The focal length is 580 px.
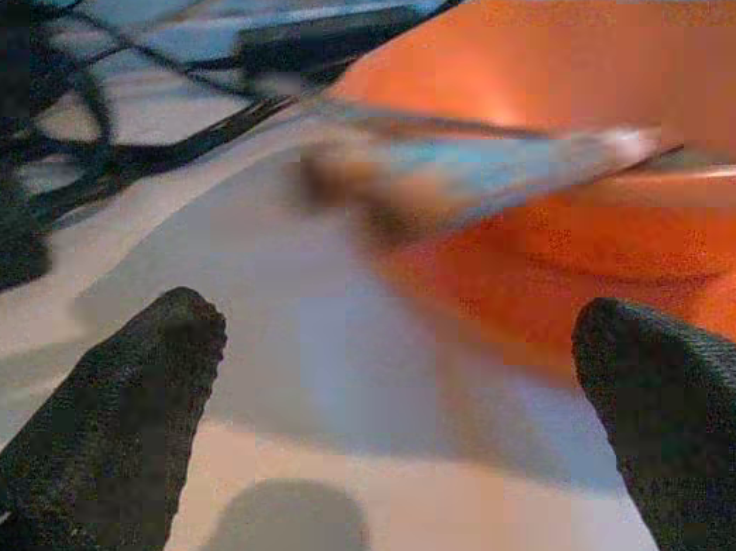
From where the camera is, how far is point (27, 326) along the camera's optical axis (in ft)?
0.627

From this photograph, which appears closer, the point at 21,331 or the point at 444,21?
the point at 21,331

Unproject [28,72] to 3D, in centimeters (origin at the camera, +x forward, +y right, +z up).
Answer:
(34.8, -21.4, 12.8)

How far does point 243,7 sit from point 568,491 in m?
0.383

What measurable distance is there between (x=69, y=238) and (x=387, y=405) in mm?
163

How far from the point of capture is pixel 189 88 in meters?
0.382

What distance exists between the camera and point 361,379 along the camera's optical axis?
160mm

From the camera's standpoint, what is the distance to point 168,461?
0.080m

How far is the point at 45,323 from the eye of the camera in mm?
192

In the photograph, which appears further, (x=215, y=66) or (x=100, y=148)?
(x=215, y=66)

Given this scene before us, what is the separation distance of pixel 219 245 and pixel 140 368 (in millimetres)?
156

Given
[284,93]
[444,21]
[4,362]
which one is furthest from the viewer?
[284,93]

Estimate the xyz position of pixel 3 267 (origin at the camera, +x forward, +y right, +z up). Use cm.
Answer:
(20.4, -13.5, 0.3)

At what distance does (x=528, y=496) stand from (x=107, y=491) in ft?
0.310

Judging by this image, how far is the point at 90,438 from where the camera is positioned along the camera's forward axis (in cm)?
6.1

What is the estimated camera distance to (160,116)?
34.5cm

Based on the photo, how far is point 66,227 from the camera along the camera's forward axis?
0.241 metres

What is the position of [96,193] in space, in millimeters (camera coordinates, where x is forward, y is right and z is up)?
(254, -124, 37)

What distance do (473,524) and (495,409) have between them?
34 millimetres

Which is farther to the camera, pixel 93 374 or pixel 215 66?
pixel 215 66

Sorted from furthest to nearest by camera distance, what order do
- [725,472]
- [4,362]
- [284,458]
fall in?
[4,362], [284,458], [725,472]

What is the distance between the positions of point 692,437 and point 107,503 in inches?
2.78

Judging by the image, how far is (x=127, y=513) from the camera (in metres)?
0.067
